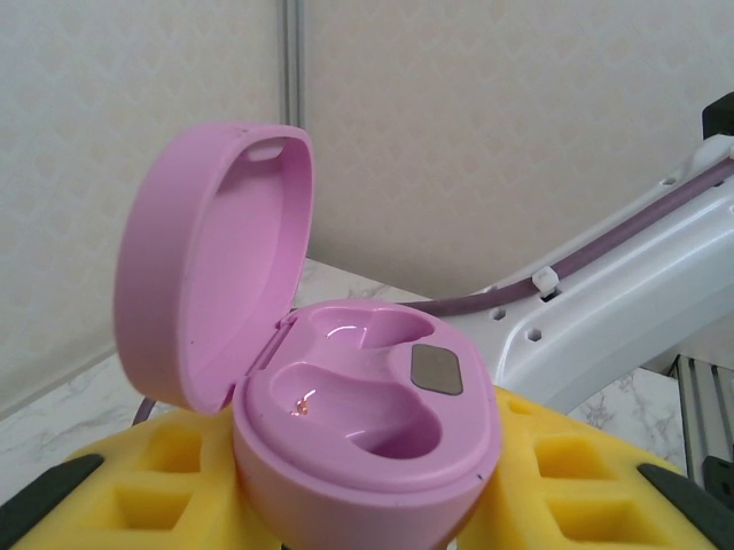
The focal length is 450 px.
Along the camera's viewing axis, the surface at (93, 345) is 62.3 centimeters out.
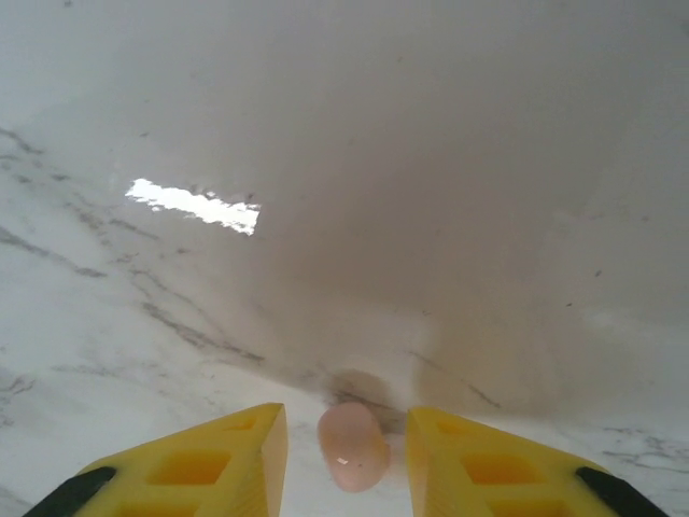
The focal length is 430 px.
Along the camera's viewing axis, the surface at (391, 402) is 9.8 centimeters out.
